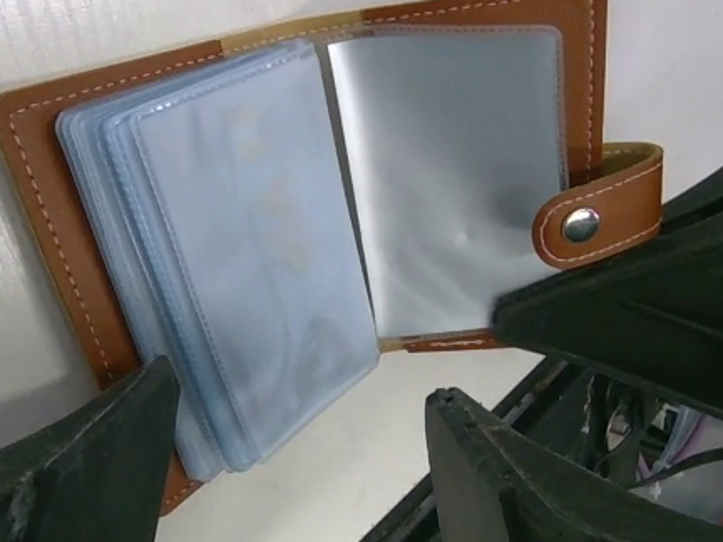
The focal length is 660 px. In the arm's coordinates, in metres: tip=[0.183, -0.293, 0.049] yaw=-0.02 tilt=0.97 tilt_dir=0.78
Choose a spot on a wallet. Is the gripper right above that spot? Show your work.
Wallet: pixel (271, 208)
Where the gripper would land: (245, 384)
Offset right in the picture: about 0.009 m
Offset up in the picture: about 0.042 m
Picture right, in the arm's axes = (cos(yaw), sin(yaw)) = (cos(-0.02), sin(-0.02)) = (1.000, -0.020)
Picture up, in the arm's axes = (-sin(yaw), cos(yaw)) = (0.020, 1.000)
Move = offset right * picture right + offset up * picture up = 0.009 * (1.000, -0.020) + 0.042 * (0.020, 1.000) = (0.010, 0.042) m
New position = tip + move = (0.183, -0.293) + (0.010, 0.042) = (0.193, -0.251) m
Length of the move = sqrt(0.010^2 + 0.042^2) = 0.043 m
Lined up (within 0.02 m)? 0.043 >= 0.02, so no
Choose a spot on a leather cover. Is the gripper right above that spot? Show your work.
Leather cover: pixel (573, 4)
Where the gripper would land: (245, 384)
Offset right in the picture: about 0.059 m
Offset up in the picture: about 0.088 m
Picture right, in the arm's axes = (cos(yaw), sin(yaw)) = (cos(-0.02), sin(-0.02)) = (1.000, -0.020)
Picture up, in the arm's axes = (-sin(yaw), cos(yaw)) = (0.020, 1.000)
Move = offset right * picture right + offset up * picture up = 0.059 * (1.000, -0.020) + 0.088 * (0.020, 1.000) = (0.061, 0.087) m
New position = tip + move = (0.183, -0.293) + (0.061, 0.087) = (0.244, -0.206) m
Length of the move = sqrt(0.061^2 + 0.087^2) = 0.106 m
Lined up (within 0.02 m)? 0.106 >= 0.02, so no
